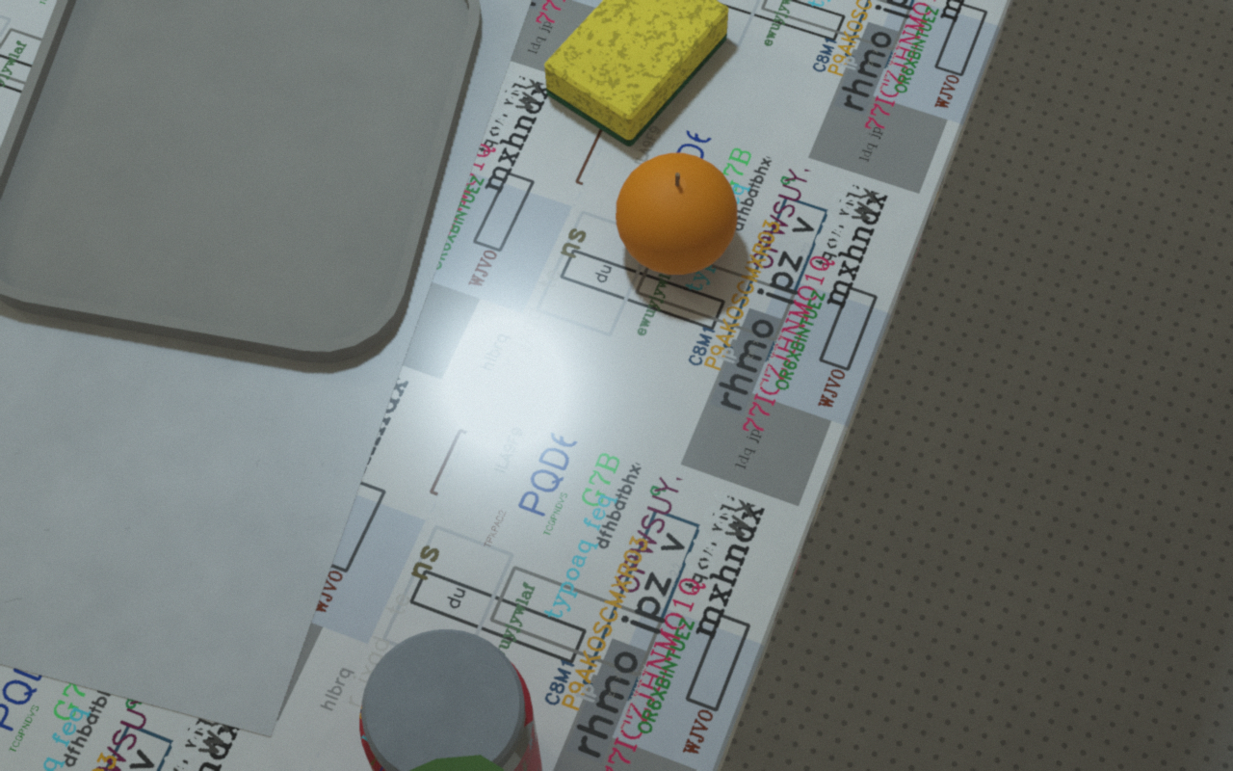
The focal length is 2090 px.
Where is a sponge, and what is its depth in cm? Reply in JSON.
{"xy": [634, 61], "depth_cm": 119.1}
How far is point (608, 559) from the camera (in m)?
1.092
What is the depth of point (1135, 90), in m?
2.109
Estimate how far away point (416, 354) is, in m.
1.146
